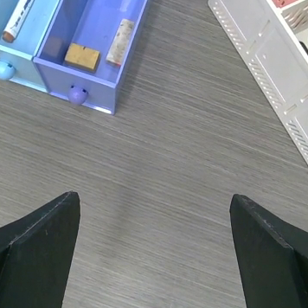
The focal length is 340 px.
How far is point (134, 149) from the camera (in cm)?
36.3
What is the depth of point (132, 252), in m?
0.341
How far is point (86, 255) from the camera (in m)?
0.336
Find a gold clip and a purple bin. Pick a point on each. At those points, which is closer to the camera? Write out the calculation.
Gold clip: pixel (82, 56), depth ≈ 35.8 cm
Purple bin: pixel (141, 14), depth ≈ 31.6 cm
Comparison: 31.6 < 35.8
Answer: purple bin
